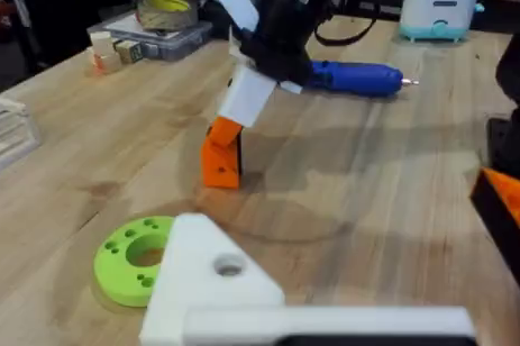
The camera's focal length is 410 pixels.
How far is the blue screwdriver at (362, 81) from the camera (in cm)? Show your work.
Physical size ~ 4.7 cm
Edges: (362, 95), (364, 63)
Size in pixels = sqrt((364 - 362)**2 + (95 - 63)**2) = 32 px
Depth = focal length * physical size / size in pixels = 410 * 4.7 / 32 = 60.2 cm
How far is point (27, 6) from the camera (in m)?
2.305
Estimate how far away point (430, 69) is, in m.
0.700
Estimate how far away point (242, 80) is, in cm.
34.3
